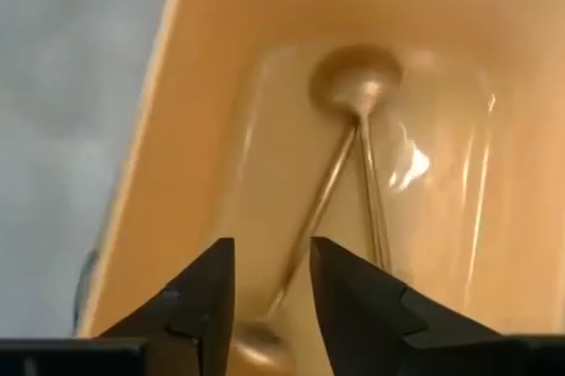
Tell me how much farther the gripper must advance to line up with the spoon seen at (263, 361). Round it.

1 inch

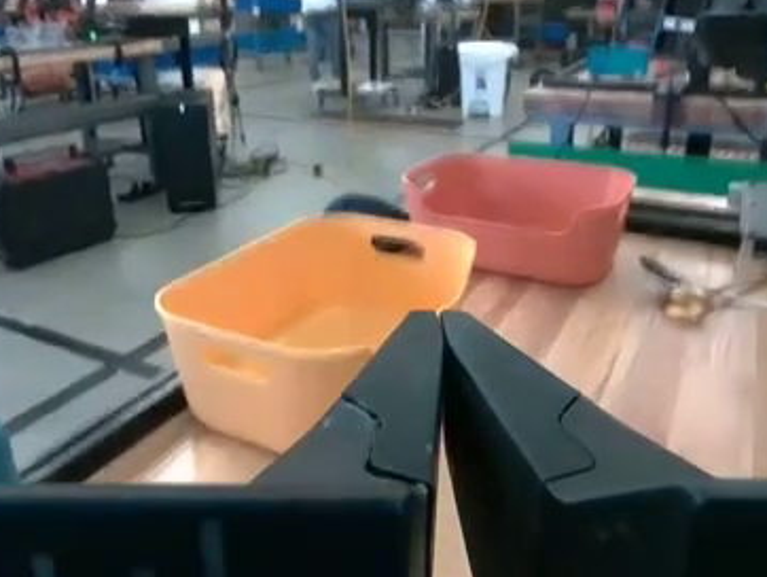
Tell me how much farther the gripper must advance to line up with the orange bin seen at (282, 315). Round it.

15 inches

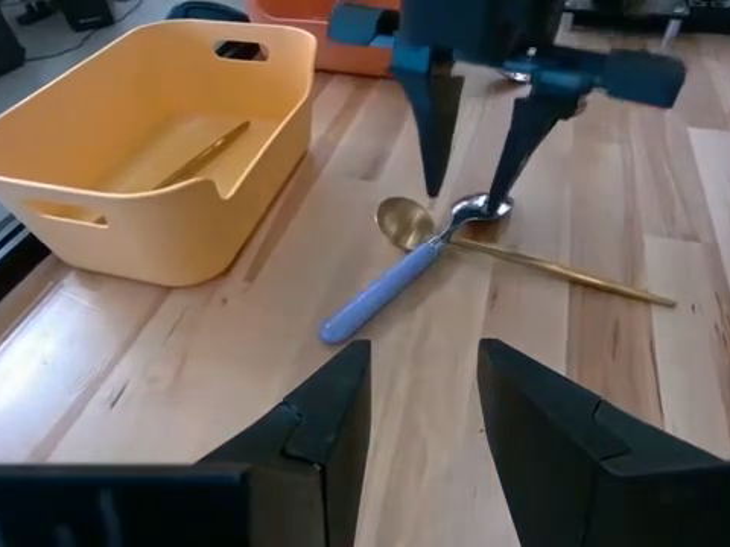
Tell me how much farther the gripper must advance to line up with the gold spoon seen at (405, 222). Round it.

8 inches

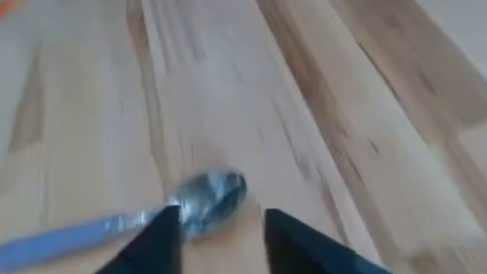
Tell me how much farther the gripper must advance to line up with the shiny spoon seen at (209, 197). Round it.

3 inches

